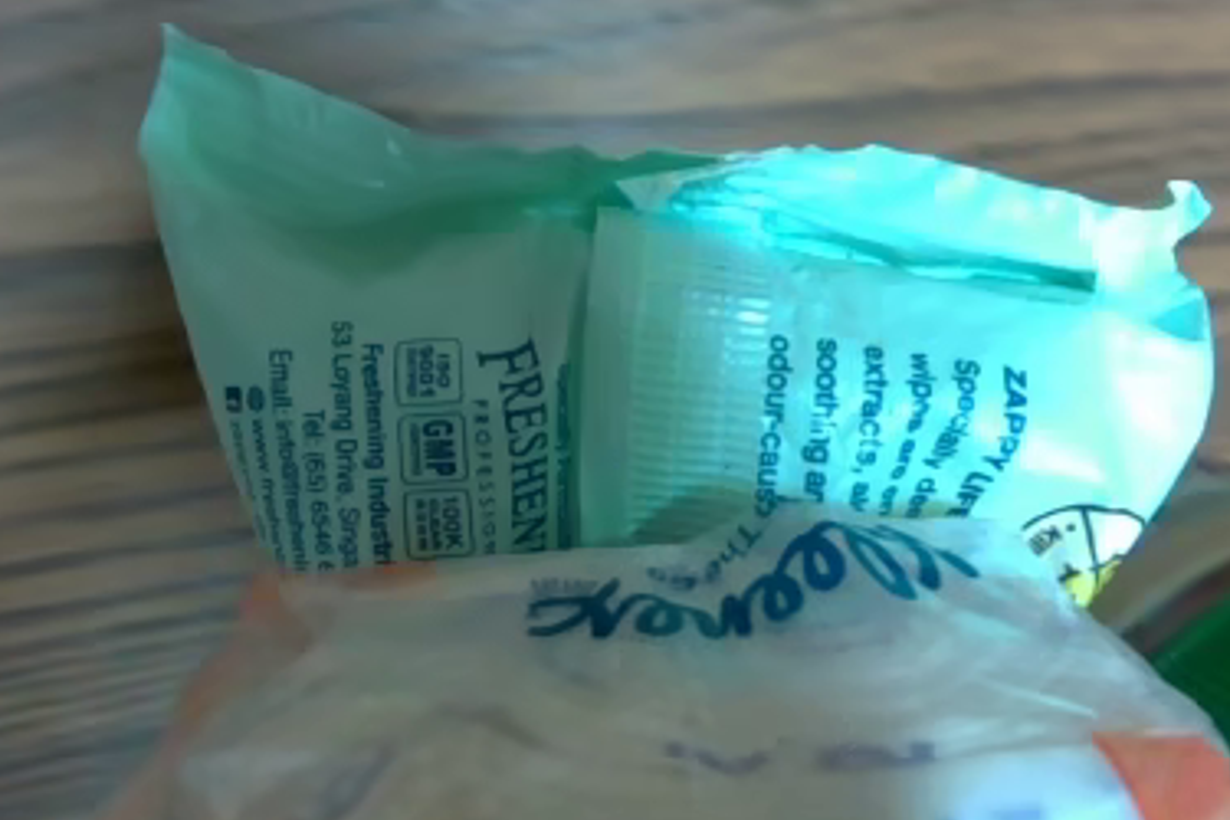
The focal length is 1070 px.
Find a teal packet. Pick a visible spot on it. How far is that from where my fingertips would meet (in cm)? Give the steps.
Where the fingertips would meet: pixel (613, 784), depth ≈ 9.5 cm
Teal packet: pixel (559, 349), depth ≈ 9.2 cm
Forward = object depth - fingertip depth = 9.2 - 9.5 = -0.3 cm
Right of the fingertips ≈ -0.5 cm
Down from the fingertips ≈ -3.9 cm
Straight-line distance = √(forward² + right² + down²) = √((-0.3)² + (-0.5)² + (-3.9)²) = 3.9 cm
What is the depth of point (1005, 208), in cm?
9.3
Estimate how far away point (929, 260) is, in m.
0.092
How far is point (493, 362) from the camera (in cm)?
9.3
